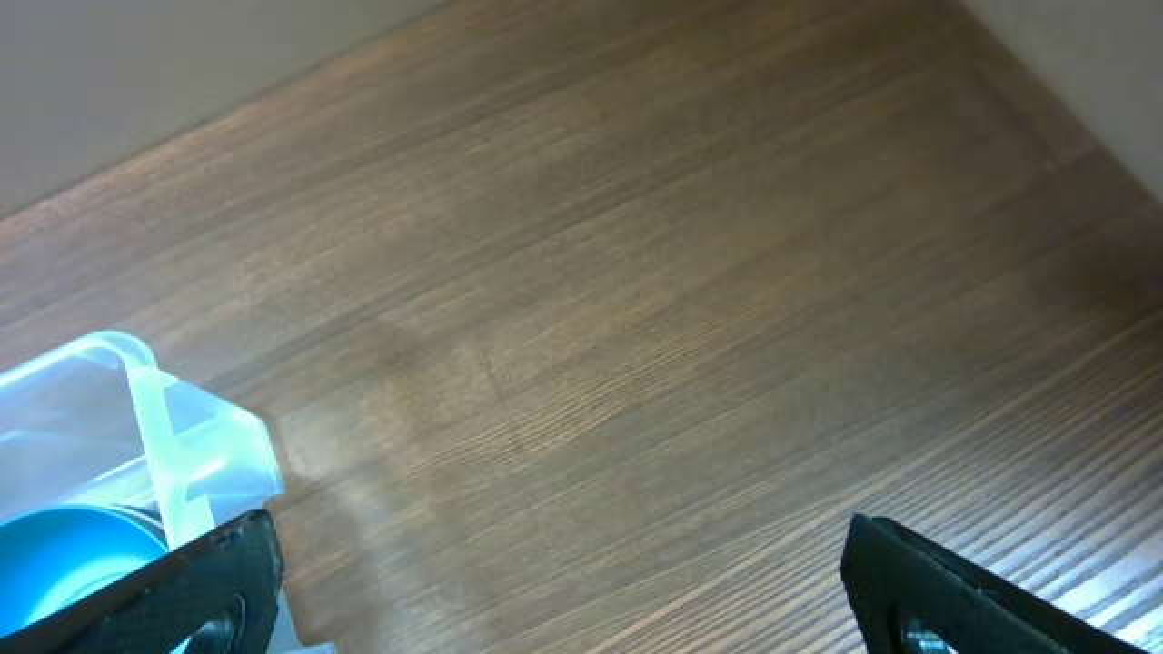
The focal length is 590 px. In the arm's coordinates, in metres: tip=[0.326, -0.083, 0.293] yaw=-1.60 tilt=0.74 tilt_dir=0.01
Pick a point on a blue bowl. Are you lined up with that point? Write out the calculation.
Blue bowl: pixel (75, 547)
Where the gripper would land if it went straight down: (593, 520)
Offset right in the image ~ -0.310 m
Offset up in the image ~ -0.020 m
Image right, in the arm's axes = (cos(yaw), sin(yaw)) = (cos(-1.60), sin(-1.60)) = (-0.029, -1.000)
Image up, in the arm's axes = (-sin(yaw), cos(yaw)) = (1.000, -0.029)
Move = offset right * image right + offset up * image up = -0.310 * (-0.029, -1.000) + (-0.020) * (1.000, -0.029) = (-0.011, 0.311) m
Goal = tip + move = (0.326, -0.083) + (-0.011, 0.311) = (0.315, 0.228) m
Distance to move = sqrt((-0.011)**2 + 0.311**2) = 0.311 m
Lined up (within 0.02 m)? 0.311 >= 0.02, so no
